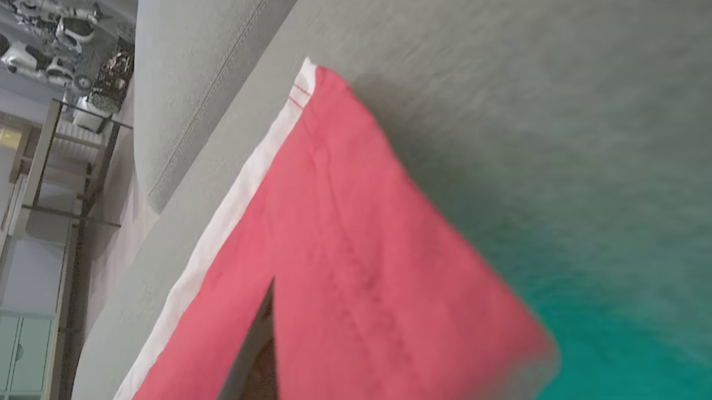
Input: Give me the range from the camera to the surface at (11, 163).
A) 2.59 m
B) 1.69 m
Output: A
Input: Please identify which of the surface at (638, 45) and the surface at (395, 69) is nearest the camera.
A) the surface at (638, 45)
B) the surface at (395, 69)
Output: A
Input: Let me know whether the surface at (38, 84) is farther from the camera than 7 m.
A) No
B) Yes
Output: A
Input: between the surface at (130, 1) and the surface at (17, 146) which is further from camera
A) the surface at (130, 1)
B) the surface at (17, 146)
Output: A
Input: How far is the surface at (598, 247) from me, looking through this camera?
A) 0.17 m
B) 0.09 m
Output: B
